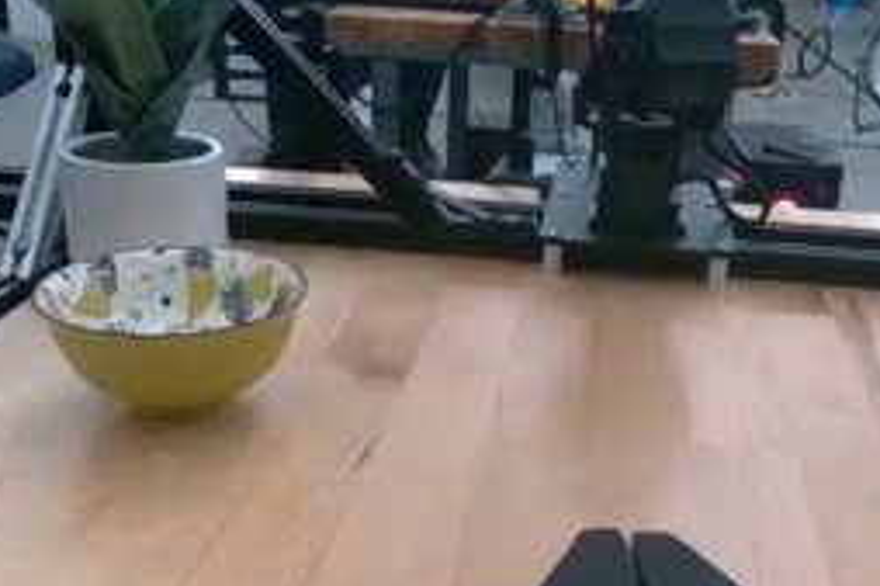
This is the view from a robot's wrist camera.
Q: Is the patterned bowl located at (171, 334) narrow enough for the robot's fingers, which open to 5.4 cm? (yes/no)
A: no
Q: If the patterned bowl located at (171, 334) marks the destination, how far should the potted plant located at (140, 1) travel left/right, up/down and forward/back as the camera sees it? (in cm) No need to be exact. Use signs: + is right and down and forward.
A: 5, 19, -11
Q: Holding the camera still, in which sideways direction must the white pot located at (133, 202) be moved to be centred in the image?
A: right
